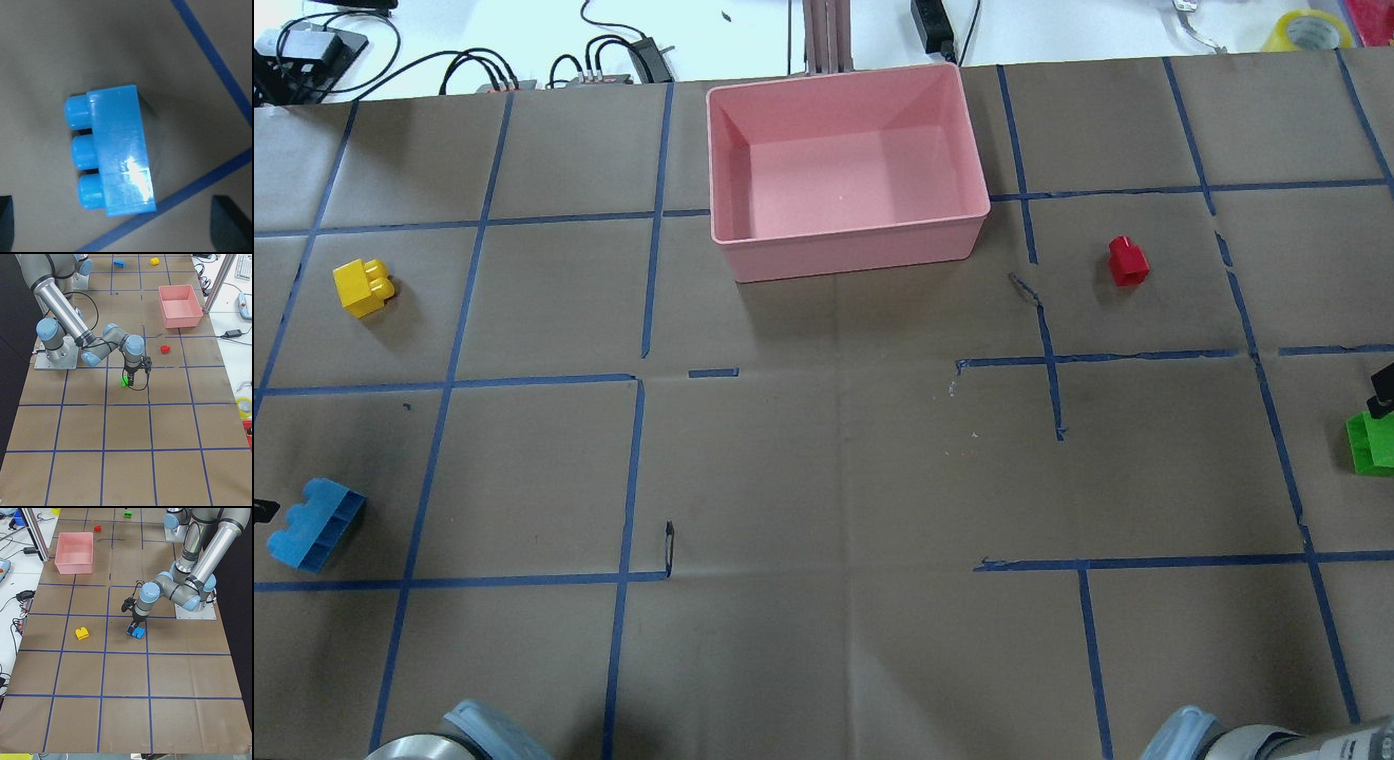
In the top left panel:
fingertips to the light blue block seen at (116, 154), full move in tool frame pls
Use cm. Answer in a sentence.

Measured from the fingertips in the gripper frame, the light blue block seen at (116, 154) lies 0.6 cm to the right, 0.1 cm up and 6.9 cm forward.

